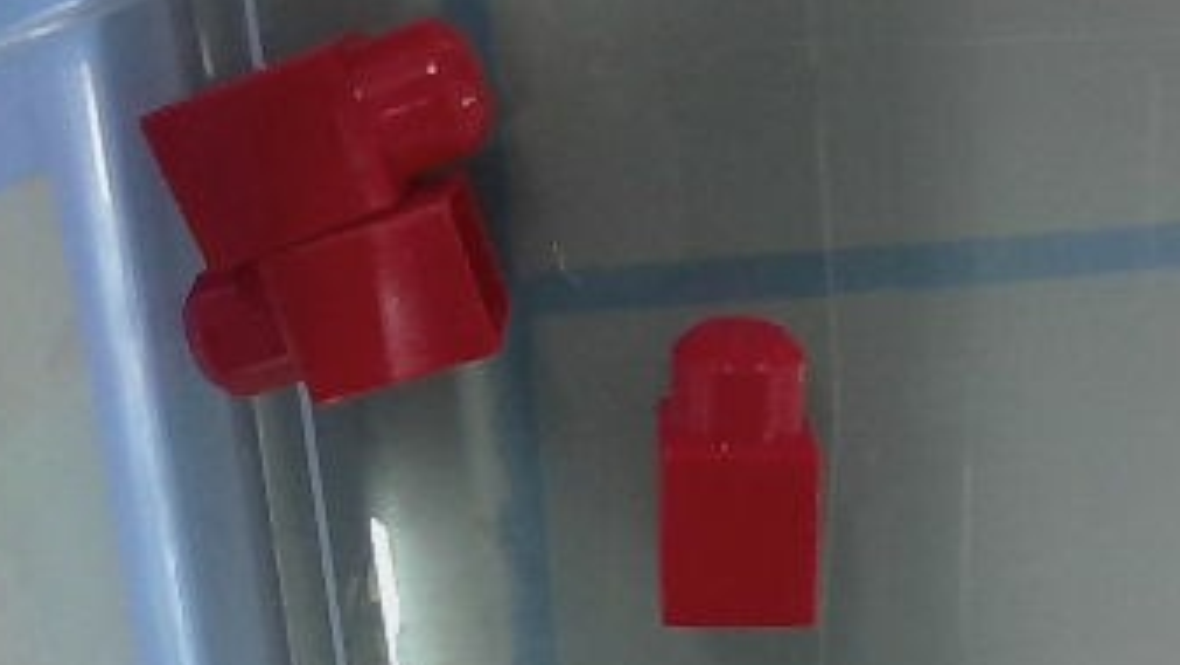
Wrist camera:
**Find the true width of the small red block at (x=737, y=435). Measure in centimetres. Roughly is fine. Spell it out.**
Three centimetres

**Give me the depth of the small red block at (x=737, y=435). Measure in centimetres. Roughly is fine. Spell it out.**
Thirty-two centimetres

**What is the true length of the small red block at (x=737, y=435), not its size in pixels, in centimetres? Roughly is fine. Spell it out.**
Six centimetres

